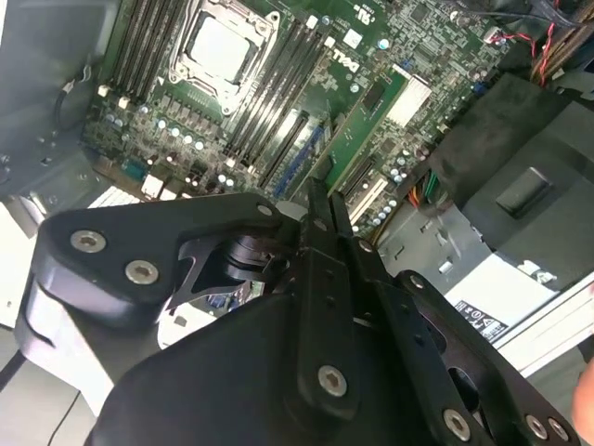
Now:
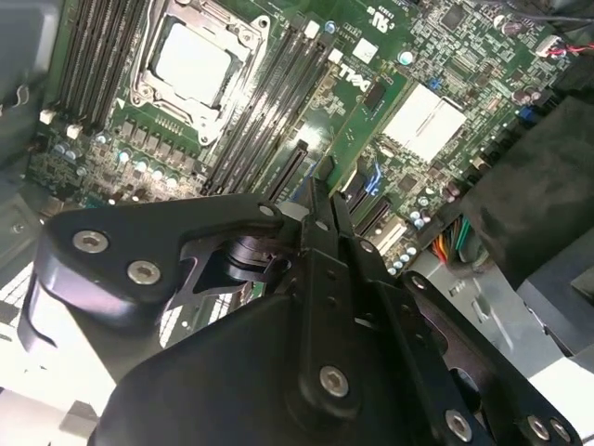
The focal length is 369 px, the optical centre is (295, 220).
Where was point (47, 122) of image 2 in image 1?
[104, 94]
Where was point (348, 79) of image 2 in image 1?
[340, 61]
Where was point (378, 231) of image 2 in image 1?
[365, 186]
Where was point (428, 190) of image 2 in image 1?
[405, 152]
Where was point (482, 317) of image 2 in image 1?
[442, 241]
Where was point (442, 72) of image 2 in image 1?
[412, 55]
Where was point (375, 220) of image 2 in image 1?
[362, 177]
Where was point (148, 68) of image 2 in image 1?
[184, 52]
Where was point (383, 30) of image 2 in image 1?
[366, 22]
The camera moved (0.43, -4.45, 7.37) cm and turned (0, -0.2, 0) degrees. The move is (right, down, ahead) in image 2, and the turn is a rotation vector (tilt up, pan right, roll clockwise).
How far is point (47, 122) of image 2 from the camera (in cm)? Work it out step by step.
Same point in image 1: (104, 94)
Lens distortion: small
Corrected for the turn = (104, 94) rotated by (0, 0.2, 0) degrees = (106, 94)
Shift in x = 106 - 47 = 59 px
Pixels from centre = 106 - 295 = -189 px
Depth = (focal length × move right - pixels from centre × move ahead) / shift = (369 × 0.43 - (-189) × 7.37) / 59 = (158.67 - (-1392.93)) / 59 = 1551.6 / 59 = 26.3 cm
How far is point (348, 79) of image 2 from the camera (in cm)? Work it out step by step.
Same point in image 1: (340, 61)
Lens distortion: small
Corrected for the turn = (340, 61) rotated by (0, 0.2, 0) degrees = (341, 61)
Shift in y = 61 - 79 = -18 px
Pixels from centre = 61 - 220 = -159 px
Depth = (focal length × move down - pixels from centre × move ahead) / shift = (369 × (-4.45) - (-159) × 7.37) / (-18) = (-1642.05 - (-1171.83)) / (-18) = -470.22 / (-18) = 26.1 cm
